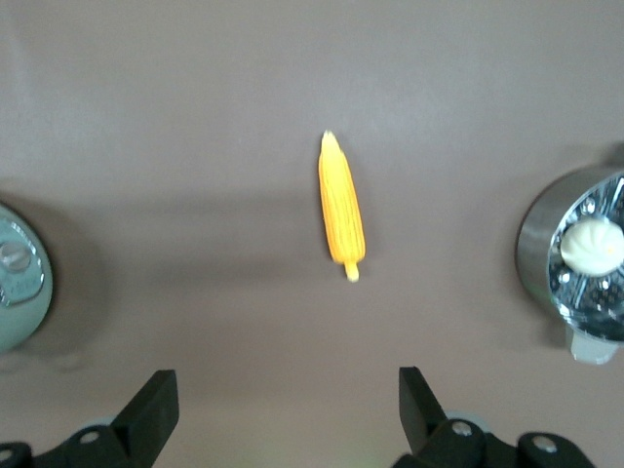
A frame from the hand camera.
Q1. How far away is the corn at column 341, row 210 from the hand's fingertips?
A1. That's about 34.6 centimetres.

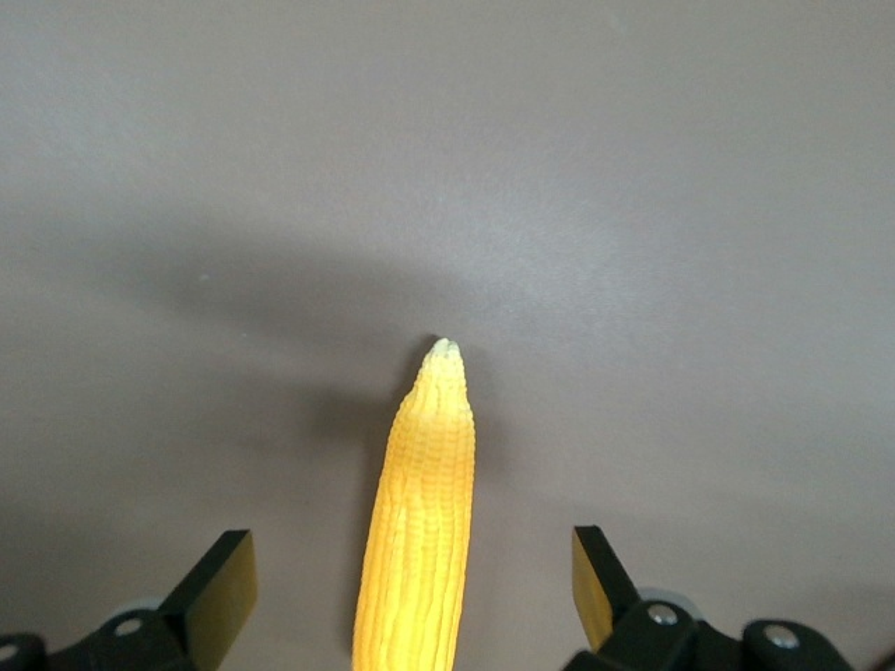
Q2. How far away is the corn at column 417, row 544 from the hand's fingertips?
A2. That's about 7.4 centimetres.

